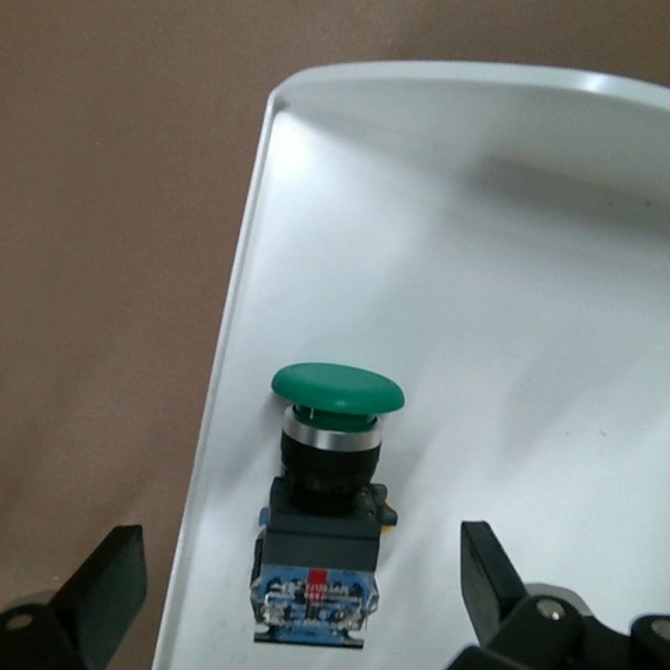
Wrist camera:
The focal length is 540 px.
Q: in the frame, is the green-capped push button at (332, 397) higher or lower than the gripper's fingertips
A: higher
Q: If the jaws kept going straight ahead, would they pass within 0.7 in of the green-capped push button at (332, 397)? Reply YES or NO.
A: NO
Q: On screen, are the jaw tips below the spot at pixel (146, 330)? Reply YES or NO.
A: YES
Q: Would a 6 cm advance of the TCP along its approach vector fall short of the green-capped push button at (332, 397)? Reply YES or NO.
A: NO
